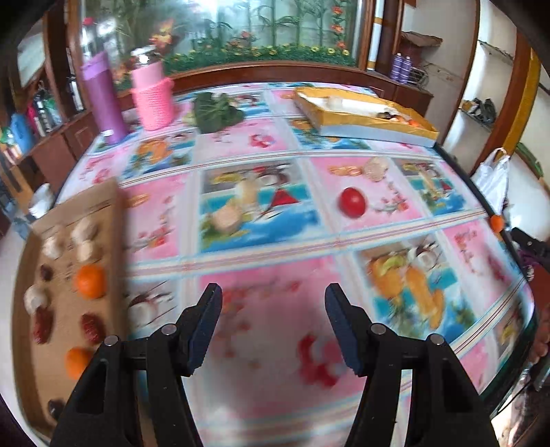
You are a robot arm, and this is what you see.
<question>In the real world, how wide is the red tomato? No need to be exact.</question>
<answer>3 centimeters</answer>
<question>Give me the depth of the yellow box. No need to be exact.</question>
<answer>29 centimeters</answer>
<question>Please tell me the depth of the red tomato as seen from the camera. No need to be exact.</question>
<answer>20 centimeters</answer>
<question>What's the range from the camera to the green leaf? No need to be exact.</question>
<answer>33 centimeters</answer>
